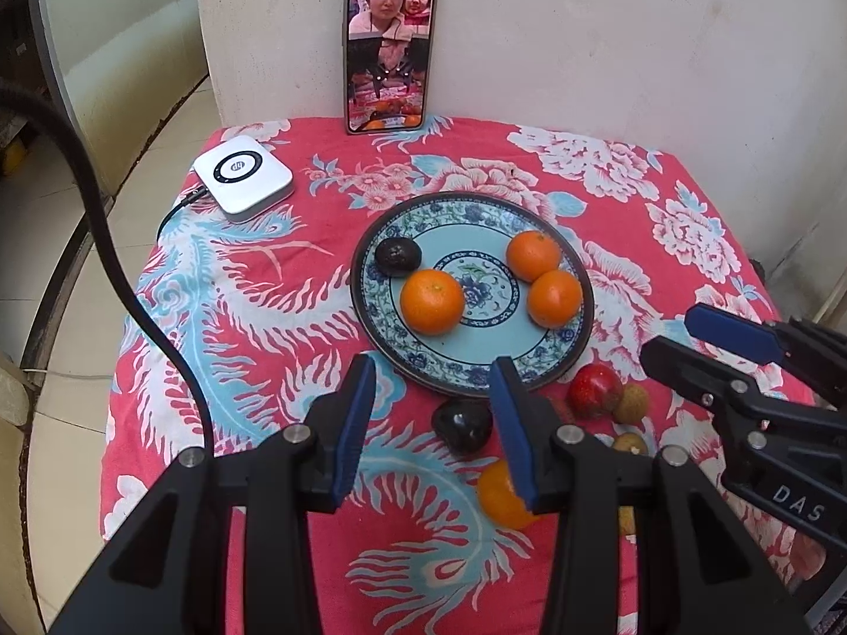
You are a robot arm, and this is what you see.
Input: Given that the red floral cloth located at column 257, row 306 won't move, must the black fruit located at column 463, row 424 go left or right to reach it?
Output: left
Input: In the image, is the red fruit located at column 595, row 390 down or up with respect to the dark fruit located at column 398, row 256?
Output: down
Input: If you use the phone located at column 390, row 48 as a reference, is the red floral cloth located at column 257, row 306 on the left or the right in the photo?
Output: left
